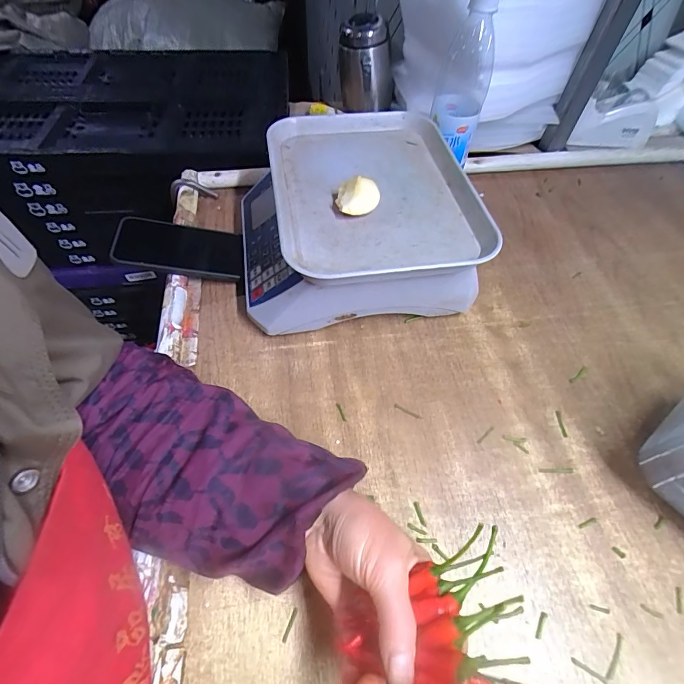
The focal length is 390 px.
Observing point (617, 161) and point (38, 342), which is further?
point (617, 161)

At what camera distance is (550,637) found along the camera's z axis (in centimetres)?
29.8

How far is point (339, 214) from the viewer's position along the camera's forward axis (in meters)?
0.413

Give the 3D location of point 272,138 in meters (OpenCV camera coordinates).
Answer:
(-0.086, -0.253, 0.487)

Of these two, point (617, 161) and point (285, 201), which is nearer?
point (285, 201)

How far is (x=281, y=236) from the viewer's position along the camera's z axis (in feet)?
1.233

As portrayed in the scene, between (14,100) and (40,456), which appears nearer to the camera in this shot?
(40,456)

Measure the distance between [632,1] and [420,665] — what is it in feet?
2.412

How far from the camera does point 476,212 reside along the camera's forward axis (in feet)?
1.368

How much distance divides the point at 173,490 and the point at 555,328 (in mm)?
439

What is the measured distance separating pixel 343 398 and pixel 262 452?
0.454 feet

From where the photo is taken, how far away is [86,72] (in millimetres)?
819

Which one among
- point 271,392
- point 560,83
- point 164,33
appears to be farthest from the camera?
point 164,33

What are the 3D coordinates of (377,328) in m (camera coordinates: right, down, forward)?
(0.041, -0.016, 0.461)

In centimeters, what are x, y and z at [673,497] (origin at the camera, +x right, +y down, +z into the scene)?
(28.3, 13.3, 33.5)

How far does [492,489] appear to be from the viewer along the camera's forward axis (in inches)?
14.17

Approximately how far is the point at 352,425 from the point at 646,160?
2.379ft

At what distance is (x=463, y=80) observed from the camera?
0.533 metres

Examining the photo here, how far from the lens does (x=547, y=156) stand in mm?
659

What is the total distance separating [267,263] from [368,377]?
0.168 meters

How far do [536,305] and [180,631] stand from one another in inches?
19.13

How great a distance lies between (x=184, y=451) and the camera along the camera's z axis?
282mm

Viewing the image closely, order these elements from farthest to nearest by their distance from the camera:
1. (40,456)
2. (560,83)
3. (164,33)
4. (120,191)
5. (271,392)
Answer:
(164,33)
(120,191)
(560,83)
(271,392)
(40,456)
